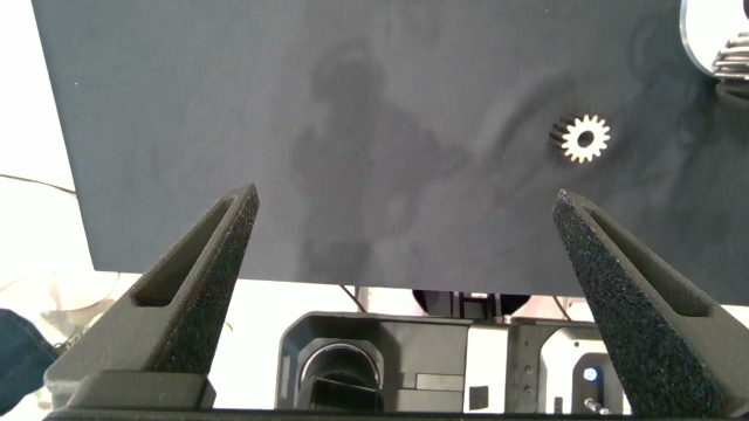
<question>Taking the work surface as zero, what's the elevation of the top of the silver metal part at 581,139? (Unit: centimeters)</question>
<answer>2.3 cm.</answer>
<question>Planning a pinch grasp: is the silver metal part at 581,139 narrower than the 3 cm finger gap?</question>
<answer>No.</answer>
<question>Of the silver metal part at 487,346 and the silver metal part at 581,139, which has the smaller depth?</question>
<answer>The silver metal part at 581,139.</answer>
